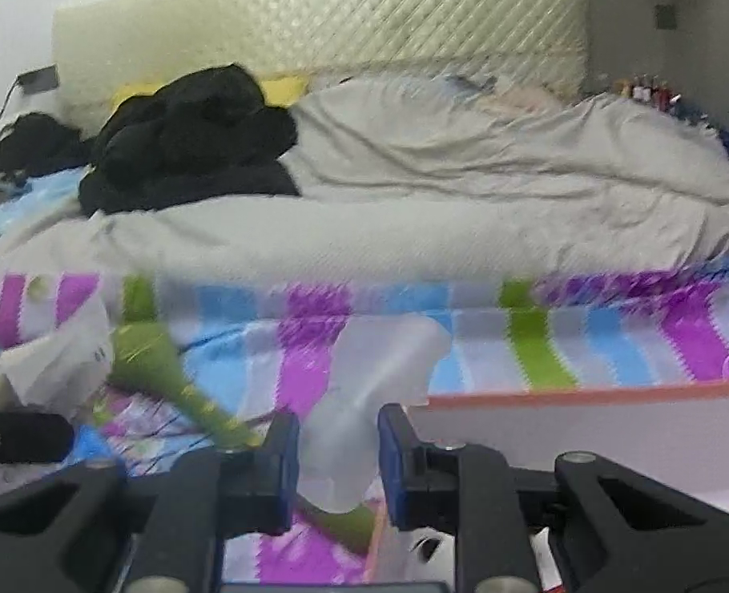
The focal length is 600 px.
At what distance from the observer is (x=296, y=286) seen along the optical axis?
72.0 cm

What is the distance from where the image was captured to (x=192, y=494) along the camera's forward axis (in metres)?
0.086

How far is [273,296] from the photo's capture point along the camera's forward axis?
0.717 m

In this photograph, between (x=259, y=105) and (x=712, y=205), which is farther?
(x=259, y=105)

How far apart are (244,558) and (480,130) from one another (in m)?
0.871

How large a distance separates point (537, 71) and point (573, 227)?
1286mm

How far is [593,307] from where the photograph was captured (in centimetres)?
67.2

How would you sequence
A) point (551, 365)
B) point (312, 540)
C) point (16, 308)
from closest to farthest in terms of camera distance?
point (312, 540)
point (551, 365)
point (16, 308)

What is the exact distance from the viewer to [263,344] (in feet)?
2.245

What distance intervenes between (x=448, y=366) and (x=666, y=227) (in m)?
0.405

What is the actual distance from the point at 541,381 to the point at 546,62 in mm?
1579

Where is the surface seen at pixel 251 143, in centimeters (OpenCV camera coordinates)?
(-21.3, -29.2, 109.8)

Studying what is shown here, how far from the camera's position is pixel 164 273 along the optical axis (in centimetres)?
74.0

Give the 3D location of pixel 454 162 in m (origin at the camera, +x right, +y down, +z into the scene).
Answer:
(0.160, -0.235, 1.021)

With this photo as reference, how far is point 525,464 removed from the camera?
0.439 meters

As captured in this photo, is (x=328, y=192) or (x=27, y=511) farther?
(x=328, y=192)

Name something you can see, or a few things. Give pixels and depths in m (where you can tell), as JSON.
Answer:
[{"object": "padded headboard", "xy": [324, 17], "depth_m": 1.785}, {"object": "soft translucent white pouch", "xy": [372, 385], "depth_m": 0.166}, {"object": "grey duvet", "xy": [485, 193]}, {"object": "pink box", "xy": [605, 397], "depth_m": 0.407}]

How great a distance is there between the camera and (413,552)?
37.9cm
